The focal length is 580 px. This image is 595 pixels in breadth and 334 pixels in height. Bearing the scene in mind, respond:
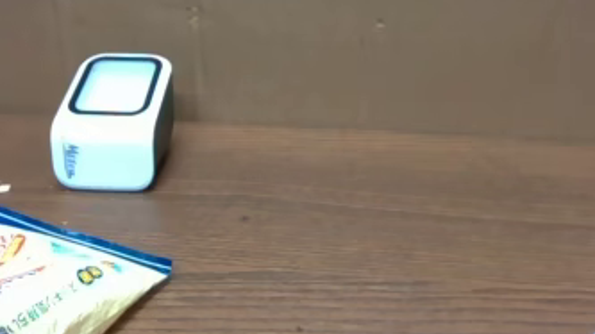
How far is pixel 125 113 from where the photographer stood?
50.3cm

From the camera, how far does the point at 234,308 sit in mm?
378

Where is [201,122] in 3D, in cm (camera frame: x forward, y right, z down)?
(64.9, -10.8, -5.0)

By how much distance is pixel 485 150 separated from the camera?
1.952 ft

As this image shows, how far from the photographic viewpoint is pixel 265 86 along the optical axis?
2.088 feet

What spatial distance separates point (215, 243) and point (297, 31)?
0.873 ft

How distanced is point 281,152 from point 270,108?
0.08 meters

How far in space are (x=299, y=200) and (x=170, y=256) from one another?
0.412ft

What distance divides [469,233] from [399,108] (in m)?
0.21

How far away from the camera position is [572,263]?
0.42 meters

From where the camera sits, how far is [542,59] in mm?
593

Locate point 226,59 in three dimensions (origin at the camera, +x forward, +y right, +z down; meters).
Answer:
(0.627, -0.077, -0.117)

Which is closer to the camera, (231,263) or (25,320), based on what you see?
(25,320)

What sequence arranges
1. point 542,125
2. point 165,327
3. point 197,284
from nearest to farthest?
point 165,327, point 197,284, point 542,125

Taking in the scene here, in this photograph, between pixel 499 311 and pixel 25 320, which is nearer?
pixel 25 320

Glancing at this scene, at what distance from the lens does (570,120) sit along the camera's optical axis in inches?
24.43

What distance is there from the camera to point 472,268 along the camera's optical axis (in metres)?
0.42

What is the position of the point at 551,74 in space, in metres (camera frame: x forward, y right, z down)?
(0.599, 0.264, -0.097)

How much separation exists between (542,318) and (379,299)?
103 millimetres

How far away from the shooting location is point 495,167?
56.2 centimetres

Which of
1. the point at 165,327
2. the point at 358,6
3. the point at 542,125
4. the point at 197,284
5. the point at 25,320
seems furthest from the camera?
the point at 542,125

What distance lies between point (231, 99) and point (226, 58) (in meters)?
0.05

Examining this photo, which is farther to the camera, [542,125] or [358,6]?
[542,125]
